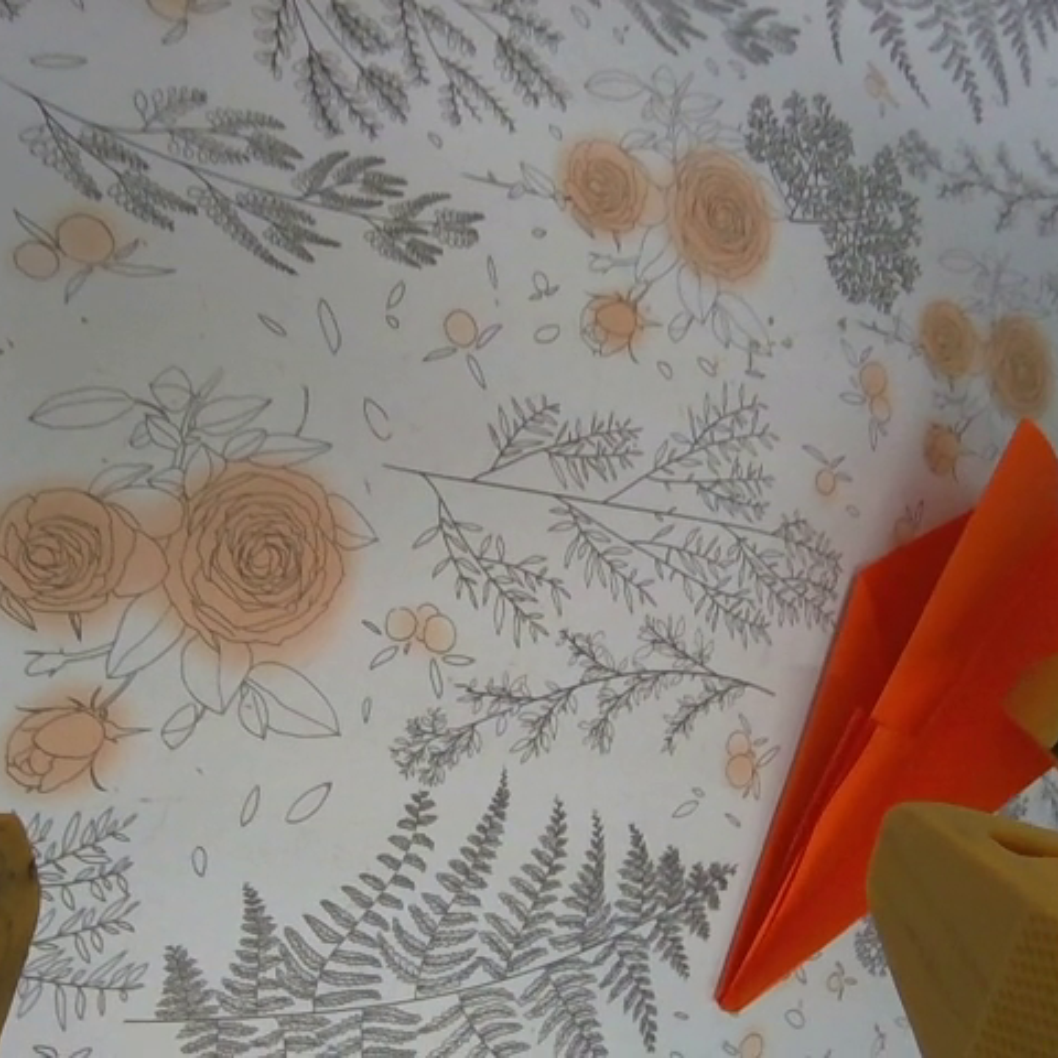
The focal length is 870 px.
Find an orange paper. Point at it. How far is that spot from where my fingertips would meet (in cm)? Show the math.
Where the fingertips would meet: at (451, 852), depth ≈ 9.3 cm
Orange paper: at (1003, 585), depth ≈ 27.1 cm
Ahead = object depth - fingertip depth = 27.1 - 9.3 = 17.8 cm
Right of the fingertips ≈ 17.8 cm
Down from the fingertips ≈ -1.7 cm
Total distance = sqrt(ahead^2 + right^2 + down^2) = sqrt(17.8^2 + 17.8^2 + (-1.7)^2) = 25.2 cm
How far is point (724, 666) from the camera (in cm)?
25.2
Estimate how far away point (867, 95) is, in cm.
29.2
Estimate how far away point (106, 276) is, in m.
0.187
